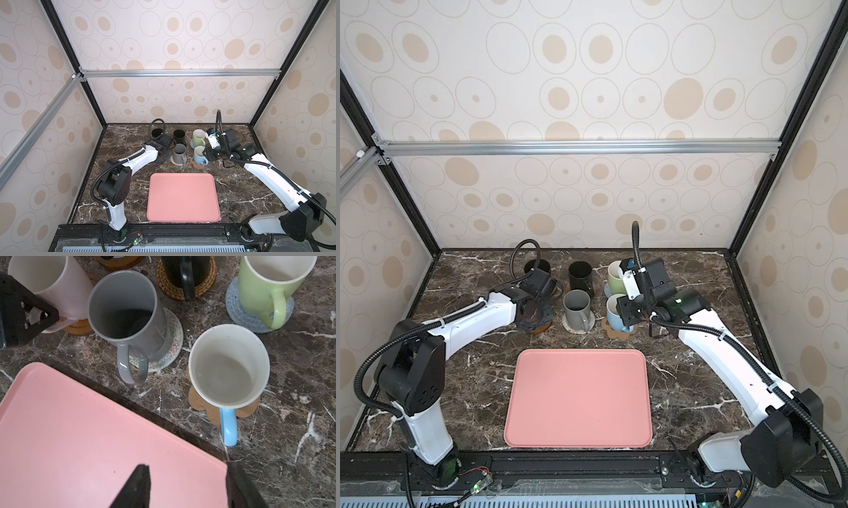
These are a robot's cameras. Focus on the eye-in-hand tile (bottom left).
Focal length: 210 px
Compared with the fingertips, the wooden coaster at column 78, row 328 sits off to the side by 18.2 cm to the left.
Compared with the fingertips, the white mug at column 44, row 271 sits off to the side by 20.8 cm to the left.
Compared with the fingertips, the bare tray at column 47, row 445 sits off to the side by 21.4 cm to the left.
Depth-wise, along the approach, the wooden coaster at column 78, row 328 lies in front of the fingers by 27.2 cm.
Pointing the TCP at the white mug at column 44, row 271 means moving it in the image up.
